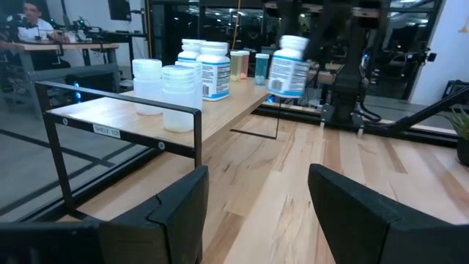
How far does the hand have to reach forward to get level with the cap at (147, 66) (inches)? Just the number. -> 6.7
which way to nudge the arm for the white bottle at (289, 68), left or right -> right
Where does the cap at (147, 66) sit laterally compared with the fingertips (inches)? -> 4.3 left
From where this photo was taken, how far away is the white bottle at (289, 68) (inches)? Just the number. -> 13.2
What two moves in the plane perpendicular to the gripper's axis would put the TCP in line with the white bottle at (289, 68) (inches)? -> 2.5 right, 1.1 up
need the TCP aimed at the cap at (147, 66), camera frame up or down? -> up
